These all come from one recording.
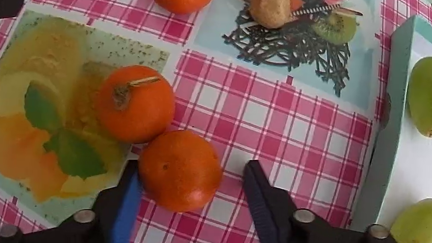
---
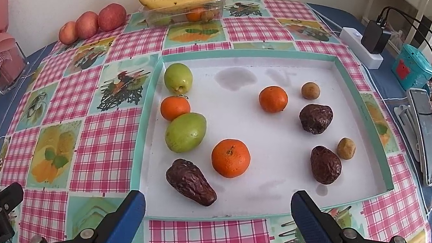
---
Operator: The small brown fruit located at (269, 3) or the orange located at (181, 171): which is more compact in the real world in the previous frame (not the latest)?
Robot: small brown fruit
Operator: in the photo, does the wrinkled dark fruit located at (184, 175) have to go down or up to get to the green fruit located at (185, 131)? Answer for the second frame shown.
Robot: up
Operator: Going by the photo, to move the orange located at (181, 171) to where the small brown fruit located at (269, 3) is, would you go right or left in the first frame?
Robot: right
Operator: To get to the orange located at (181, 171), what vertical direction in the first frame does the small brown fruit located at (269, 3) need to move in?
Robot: down
